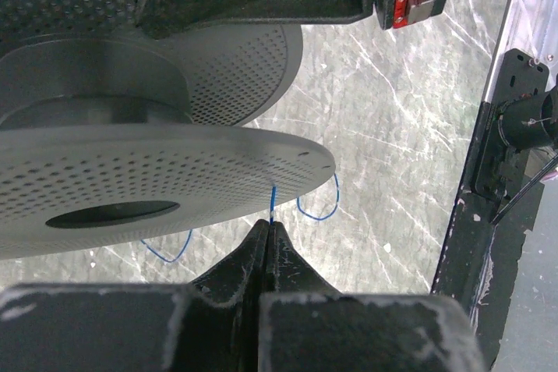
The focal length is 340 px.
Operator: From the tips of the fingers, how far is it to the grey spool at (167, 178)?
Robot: My estimate: 6.1 centimeters.
